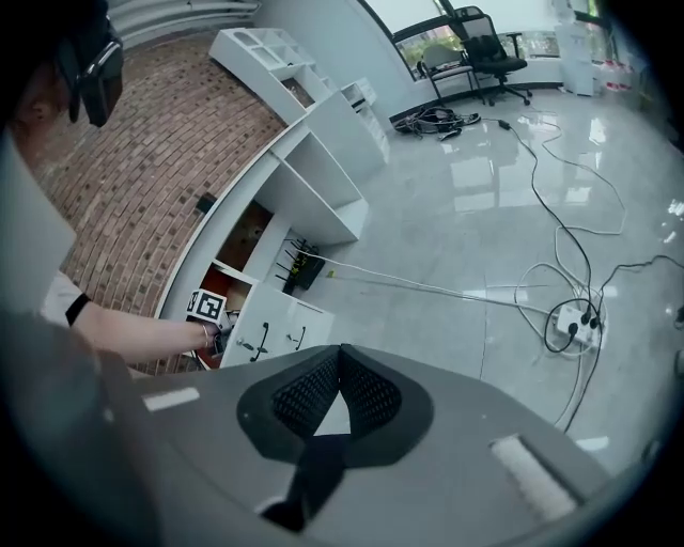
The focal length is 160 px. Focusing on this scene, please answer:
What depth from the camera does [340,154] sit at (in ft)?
4.38

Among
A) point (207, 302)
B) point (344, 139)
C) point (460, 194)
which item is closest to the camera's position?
point (207, 302)

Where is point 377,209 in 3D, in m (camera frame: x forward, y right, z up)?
(1.087, 0.247, 0.407)

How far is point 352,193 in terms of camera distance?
3.628ft

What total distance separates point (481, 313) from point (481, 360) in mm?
166

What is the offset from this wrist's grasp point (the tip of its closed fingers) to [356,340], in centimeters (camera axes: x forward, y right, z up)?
(61.2, 7.1, -29.0)

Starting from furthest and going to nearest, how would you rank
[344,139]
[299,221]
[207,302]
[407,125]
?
[407,125], [344,139], [299,221], [207,302]

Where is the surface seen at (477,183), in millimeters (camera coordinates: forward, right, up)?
(703, 771, 485)

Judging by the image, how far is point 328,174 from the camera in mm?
1000

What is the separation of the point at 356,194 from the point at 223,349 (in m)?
1.14

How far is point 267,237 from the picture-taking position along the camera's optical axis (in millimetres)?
991

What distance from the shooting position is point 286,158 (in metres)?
0.93

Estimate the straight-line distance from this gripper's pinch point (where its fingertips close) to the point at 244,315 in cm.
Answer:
31.6

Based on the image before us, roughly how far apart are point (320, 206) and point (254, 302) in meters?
0.67

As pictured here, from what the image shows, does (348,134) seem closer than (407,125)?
Yes

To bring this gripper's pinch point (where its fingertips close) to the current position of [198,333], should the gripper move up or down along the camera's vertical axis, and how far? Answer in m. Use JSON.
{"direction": "down", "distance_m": 0.100}

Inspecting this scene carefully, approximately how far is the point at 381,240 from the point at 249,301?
0.78 m

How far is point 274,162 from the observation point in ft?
1.99

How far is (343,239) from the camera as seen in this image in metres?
1.12

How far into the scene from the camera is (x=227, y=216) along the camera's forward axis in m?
0.47

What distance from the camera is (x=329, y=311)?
0.91m

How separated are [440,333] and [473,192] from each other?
2.507 ft

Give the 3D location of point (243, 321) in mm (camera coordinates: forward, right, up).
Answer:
(326, -228, -123)

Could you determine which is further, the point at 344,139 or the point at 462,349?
the point at 344,139

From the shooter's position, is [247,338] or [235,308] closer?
[247,338]

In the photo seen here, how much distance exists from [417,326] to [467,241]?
1.436 feet

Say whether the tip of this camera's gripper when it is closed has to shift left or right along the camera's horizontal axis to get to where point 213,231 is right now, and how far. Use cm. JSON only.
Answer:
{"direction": "left", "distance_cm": 41.5}
